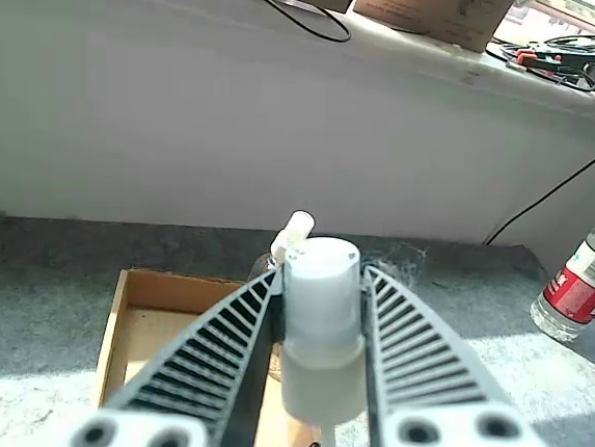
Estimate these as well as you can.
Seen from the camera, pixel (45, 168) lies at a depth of 45 centimeters.
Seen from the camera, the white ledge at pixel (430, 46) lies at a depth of 48 centimeters.
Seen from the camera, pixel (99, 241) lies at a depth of 48 centimeters.
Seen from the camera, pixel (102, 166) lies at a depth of 47 centimeters.
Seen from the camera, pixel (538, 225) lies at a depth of 77 centimeters.
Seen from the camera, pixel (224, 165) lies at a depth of 51 centimeters.
